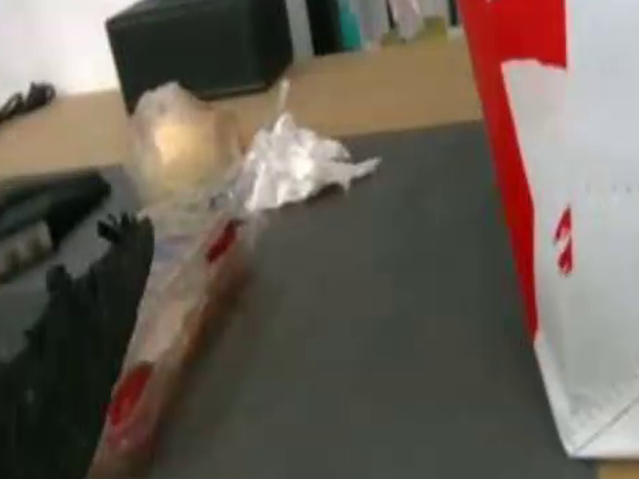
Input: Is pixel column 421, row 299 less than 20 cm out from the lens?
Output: no
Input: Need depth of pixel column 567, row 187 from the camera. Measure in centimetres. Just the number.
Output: 25
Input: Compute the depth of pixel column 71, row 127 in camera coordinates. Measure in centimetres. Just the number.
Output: 93
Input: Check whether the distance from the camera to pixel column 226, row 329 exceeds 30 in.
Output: no
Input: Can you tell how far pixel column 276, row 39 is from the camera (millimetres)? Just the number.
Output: 882
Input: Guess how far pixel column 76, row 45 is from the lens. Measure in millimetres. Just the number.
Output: 1063
